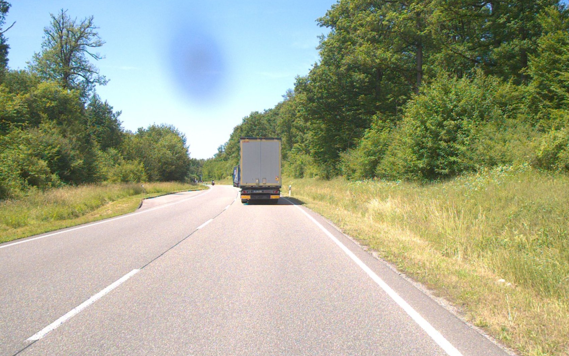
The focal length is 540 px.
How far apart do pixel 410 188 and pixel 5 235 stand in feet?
62.6

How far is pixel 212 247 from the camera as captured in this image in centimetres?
1238

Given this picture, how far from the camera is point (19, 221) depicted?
21237 millimetres

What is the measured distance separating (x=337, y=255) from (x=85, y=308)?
5552mm

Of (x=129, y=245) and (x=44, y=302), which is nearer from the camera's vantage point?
(x=44, y=302)

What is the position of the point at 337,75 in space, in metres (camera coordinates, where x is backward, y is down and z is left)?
(-66.25, -11.97, -6.45)

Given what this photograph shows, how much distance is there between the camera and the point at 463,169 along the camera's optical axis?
26.3 m

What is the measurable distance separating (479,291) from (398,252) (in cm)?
400

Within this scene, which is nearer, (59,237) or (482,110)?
(59,237)

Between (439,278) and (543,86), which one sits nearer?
(439,278)

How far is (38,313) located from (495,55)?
117 feet

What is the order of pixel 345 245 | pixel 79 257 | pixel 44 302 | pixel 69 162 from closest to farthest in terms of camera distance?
1. pixel 44 302
2. pixel 79 257
3. pixel 345 245
4. pixel 69 162

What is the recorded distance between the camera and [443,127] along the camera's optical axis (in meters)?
27.5

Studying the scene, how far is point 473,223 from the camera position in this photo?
15007 millimetres

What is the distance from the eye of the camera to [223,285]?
792 centimetres

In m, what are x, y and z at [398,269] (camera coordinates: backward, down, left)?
(-9.29, 1.50, -1.97)

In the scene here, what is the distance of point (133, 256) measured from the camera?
10.9 m

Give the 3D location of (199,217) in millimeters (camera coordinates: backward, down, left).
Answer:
(-21843, 1523, 3407)

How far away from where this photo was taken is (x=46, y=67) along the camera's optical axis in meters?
79.7

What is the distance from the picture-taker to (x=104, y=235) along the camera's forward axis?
15.1 metres

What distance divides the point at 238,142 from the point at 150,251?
20.9 meters

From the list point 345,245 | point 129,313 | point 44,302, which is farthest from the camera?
point 345,245

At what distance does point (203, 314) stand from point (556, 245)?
6800 millimetres
